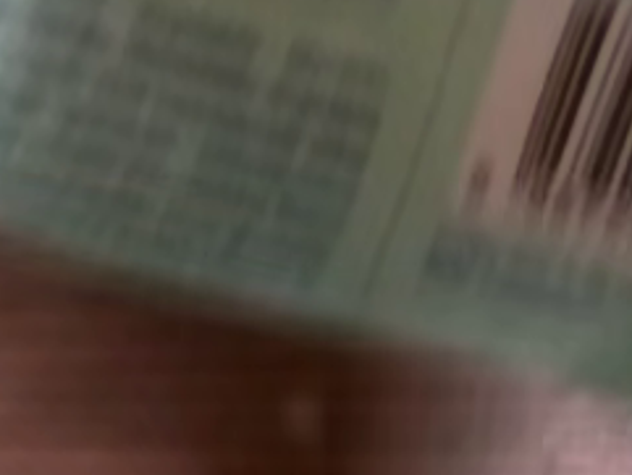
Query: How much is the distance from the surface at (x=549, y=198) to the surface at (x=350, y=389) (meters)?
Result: around 0.028 meters
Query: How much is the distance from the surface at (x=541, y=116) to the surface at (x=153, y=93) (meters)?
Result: around 0.033 meters
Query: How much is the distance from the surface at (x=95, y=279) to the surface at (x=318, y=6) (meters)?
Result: around 0.035 meters
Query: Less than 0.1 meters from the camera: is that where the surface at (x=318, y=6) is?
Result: yes
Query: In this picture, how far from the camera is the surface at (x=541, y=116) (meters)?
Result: around 0.071 meters
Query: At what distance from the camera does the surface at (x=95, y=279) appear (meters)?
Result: around 0.085 meters
